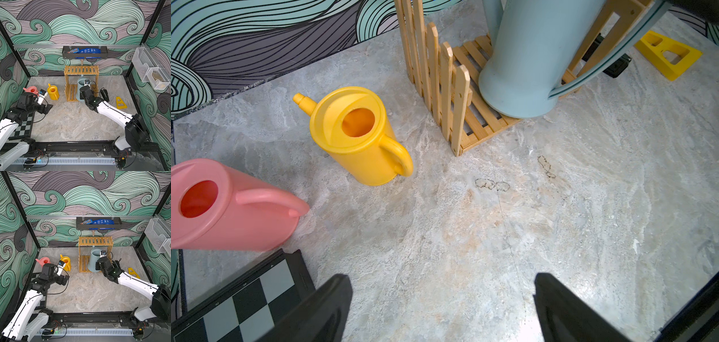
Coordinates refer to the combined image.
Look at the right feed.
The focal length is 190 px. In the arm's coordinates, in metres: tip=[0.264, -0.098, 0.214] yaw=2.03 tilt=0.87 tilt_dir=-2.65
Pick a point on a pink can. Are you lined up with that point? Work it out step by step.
Pink can: pixel (230, 213)
Where the gripper would land if lowered straight down: (446, 267)
Offset right in the image ≈ -0.238 m
Offset up in the image ≈ 0.054 m
Image right, in the arm's axes = (cos(yaw), sin(yaw)) = (cos(2.03), sin(2.03)) = (-0.443, 0.896)
Image up, in the arm's axes = (-sin(yaw), cos(yaw)) = (-0.896, -0.443)
Move = offset right · image right + offset up · image up = -0.238 · (-0.443, 0.896) + 0.054 · (-0.896, -0.443) = (0.057, -0.237) m
Goal = tip + move = (0.264, -0.098) + (0.057, -0.237) = (0.321, -0.335) m
Length of the move = √(0.057² + (-0.237)²) = 0.244 m
Lined up (within 0.02 m)? 0.244 ≥ 0.02, so no
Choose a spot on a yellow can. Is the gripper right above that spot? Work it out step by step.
Yellow can: pixel (361, 159)
Where the gripper would land if lowered straight down: (446, 267)
Offset right in the image ≈ -0.107 m
Offset up in the image ≈ 0.119 m
Image right, in the arm's axes = (cos(yaw), sin(yaw)) = (cos(2.03), sin(2.03)) = (-0.443, 0.896)
Image up, in the arm's axes = (-sin(yaw), cos(yaw)) = (-0.896, -0.443)
Move = offset right · image right + offset up · image up = -0.107 · (-0.443, 0.896) + 0.119 · (-0.896, -0.443) = (-0.059, -0.149) m
Goal = tip + move = (0.264, -0.098) + (-0.059, -0.149) = (0.205, -0.247) m
Length of the move = √((-0.059)² + (-0.149)²) = 0.160 m
Lined up (within 0.02 m)? 0.160 ≥ 0.02, so no
